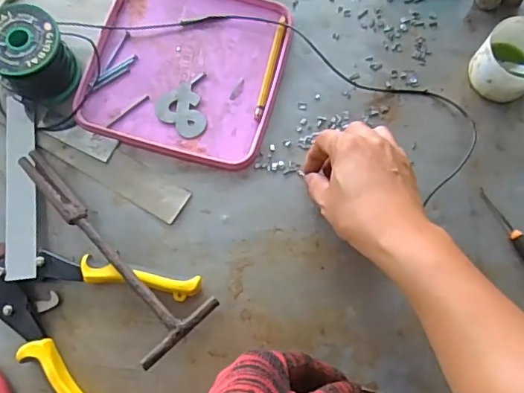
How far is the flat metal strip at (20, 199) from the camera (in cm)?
47.6
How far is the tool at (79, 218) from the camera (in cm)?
46.1
